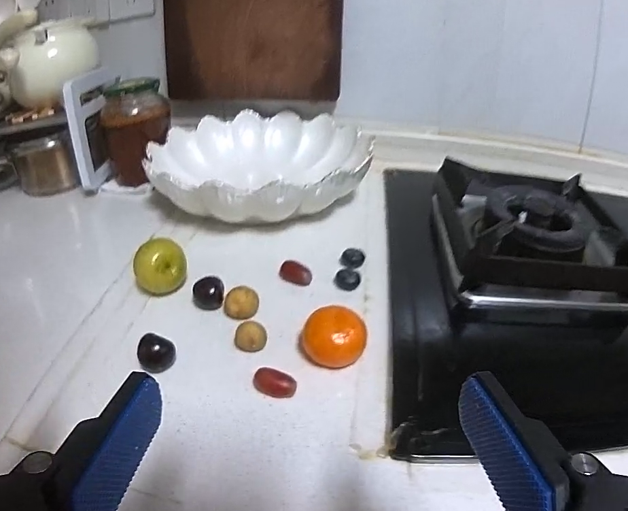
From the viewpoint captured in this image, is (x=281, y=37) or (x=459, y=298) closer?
(x=459, y=298)

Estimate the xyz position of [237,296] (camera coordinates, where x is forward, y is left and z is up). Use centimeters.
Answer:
(32.1, 5.9, -3.2)

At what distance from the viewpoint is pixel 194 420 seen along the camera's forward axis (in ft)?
0.81

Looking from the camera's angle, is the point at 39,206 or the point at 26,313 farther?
the point at 39,206

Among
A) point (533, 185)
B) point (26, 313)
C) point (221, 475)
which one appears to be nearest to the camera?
point (221, 475)

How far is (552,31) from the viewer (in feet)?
1.59

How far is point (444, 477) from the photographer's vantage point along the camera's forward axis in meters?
0.21

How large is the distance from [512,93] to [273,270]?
17.98 inches

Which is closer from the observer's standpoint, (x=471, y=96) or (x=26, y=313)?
(x=26, y=313)

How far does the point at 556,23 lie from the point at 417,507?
63.5cm

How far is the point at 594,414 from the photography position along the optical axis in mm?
229

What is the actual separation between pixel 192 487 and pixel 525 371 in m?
0.24

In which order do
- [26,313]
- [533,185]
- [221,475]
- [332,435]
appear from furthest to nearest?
[533,185]
[26,313]
[332,435]
[221,475]

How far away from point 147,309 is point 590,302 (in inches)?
15.57

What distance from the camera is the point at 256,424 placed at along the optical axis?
247 mm

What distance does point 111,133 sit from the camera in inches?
19.57

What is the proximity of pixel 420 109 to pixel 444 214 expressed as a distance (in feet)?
0.84

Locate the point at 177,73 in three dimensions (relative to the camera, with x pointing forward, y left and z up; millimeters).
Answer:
(571, 207, 276)

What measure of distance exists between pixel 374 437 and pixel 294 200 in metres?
0.24

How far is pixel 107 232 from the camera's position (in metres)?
0.45

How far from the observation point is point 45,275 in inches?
14.84

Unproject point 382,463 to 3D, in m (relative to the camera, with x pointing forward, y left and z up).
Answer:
(0.222, -0.040, -0.122)

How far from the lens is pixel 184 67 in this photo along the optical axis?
22.26 inches
